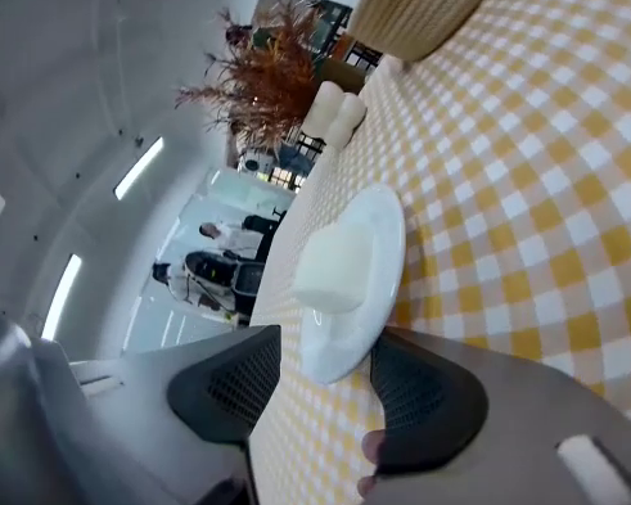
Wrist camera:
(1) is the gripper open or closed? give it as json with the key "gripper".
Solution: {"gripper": "open"}
(2) Could you estimate how far the point at (323, 386) is from the camera?
Solution: about 16.8 cm
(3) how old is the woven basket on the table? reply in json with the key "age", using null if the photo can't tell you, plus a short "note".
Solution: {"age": null, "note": "can't tell the basket's age from a photo"}
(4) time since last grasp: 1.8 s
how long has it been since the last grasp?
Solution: it's been 1.8 s since the last grasp.
(5) I want to know how far the reddish dried plant at (261, 75) is from the camera.
Solution: about 18.7 cm
(6) Is the point at (404, 124) more remote from the camera than the point at (472, 305)?
Solution: yes
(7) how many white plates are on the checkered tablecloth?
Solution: just one
